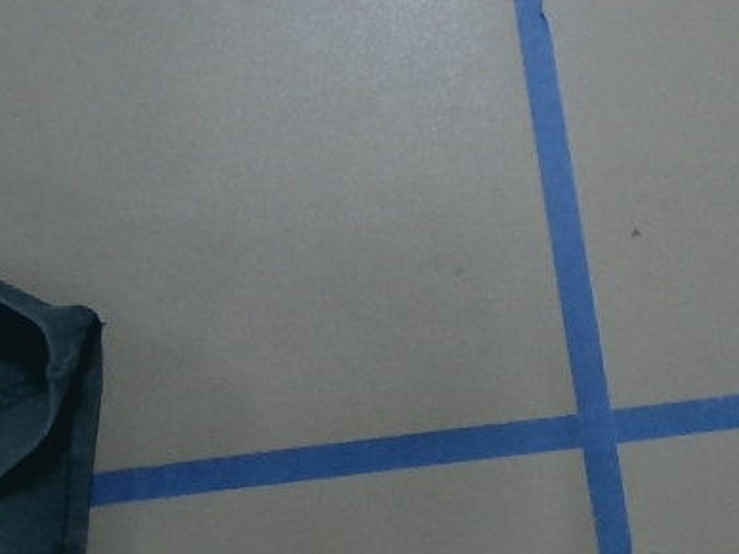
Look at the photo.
- direct distance point (42, 75)–point (356, 514) (centimeters): 16.8
- range point (640, 56) to point (197, 533) (centimeters): 20.1
- distance camera to point (640, 56) (centimeters): 28.8
- depth at point (92, 526) (centimeters): 25.3
- point (356, 514) z distance from camera (centimeters): 25.9
